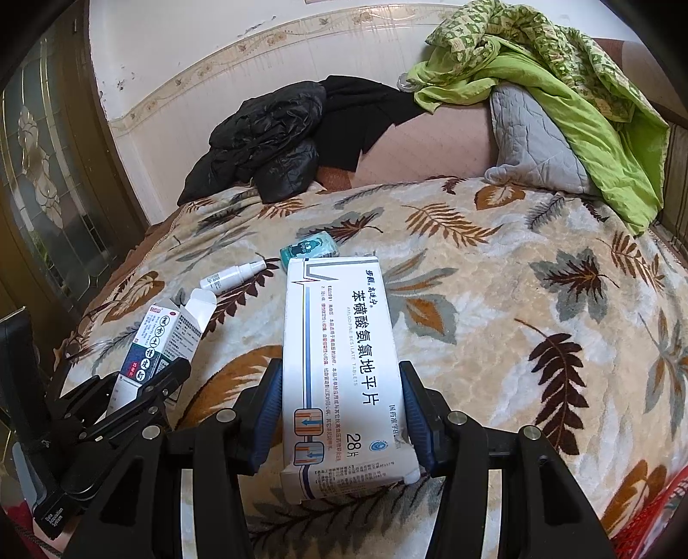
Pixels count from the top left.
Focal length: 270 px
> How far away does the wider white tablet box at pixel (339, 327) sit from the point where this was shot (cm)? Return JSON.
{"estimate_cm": 12.0}
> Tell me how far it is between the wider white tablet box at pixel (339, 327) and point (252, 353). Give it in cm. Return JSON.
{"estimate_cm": 16.8}
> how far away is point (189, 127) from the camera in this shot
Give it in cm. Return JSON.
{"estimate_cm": 75.8}
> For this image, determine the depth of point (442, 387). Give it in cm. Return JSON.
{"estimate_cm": 18.5}
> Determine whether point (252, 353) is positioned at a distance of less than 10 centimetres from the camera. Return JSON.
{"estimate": false}
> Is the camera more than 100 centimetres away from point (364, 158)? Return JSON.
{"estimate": false}
